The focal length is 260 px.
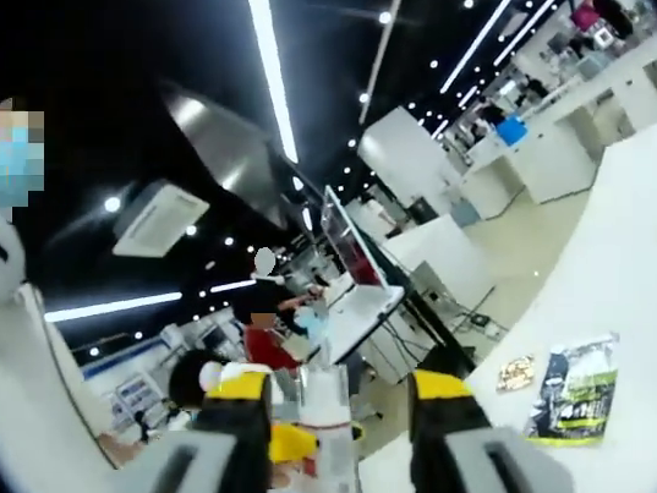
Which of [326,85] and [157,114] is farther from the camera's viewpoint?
[326,85]

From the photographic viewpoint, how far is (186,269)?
4.273 meters

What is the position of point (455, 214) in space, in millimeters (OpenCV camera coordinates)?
(2074, -546, 3819)

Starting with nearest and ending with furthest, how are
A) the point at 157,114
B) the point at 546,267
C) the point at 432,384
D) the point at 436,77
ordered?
the point at 432,384, the point at 546,267, the point at 157,114, the point at 436,77

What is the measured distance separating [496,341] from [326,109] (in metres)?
3.404

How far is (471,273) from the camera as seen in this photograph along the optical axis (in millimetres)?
1745

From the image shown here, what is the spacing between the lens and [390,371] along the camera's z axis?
1751 millimetres

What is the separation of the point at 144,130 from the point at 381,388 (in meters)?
3.020

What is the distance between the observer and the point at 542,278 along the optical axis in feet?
4.249

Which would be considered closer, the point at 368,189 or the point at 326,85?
the point at 326,85

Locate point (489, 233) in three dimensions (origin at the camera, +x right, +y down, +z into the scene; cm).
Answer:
(201.3, -19.6, 275.3)

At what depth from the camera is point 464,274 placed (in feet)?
5.717

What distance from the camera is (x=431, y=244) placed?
1759 mm

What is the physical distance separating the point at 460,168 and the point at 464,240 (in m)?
2.042

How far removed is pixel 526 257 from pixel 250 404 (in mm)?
2314

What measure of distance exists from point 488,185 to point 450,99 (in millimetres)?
3017

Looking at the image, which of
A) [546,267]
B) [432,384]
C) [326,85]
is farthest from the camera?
[326,85]

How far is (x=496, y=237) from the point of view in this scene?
8.170 ft

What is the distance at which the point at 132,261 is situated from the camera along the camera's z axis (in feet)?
9.485

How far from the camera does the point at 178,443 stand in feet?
0.145

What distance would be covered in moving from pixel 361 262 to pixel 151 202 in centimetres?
219.1

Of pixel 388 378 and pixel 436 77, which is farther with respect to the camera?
pixel 436 77

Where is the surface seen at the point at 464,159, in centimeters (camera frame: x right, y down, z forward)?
(195.0, -129.6, 320.6)
